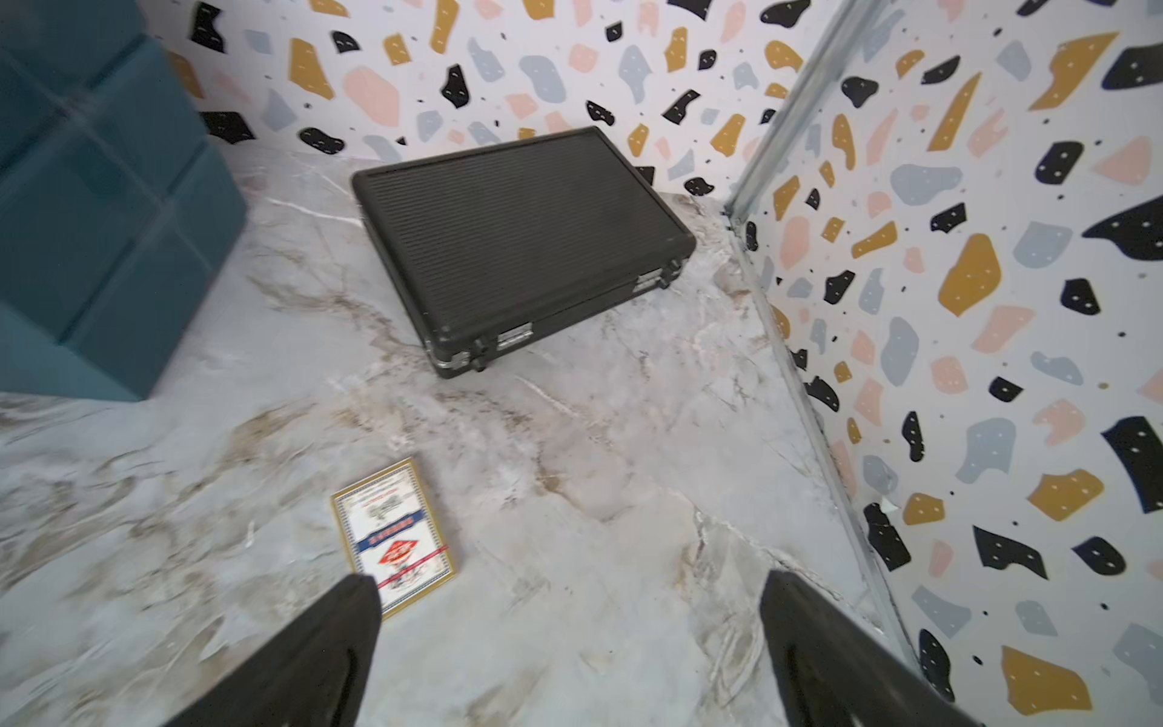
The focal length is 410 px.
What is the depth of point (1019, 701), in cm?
31.0
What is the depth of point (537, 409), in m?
0.375
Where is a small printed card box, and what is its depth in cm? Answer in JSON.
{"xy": [394, 534], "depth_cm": 28.5}
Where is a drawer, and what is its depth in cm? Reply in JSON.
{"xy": [94, 219], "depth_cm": 24.2}
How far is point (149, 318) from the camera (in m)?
0.296
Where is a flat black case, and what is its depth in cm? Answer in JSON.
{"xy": [523, 246], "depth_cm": 38.1}
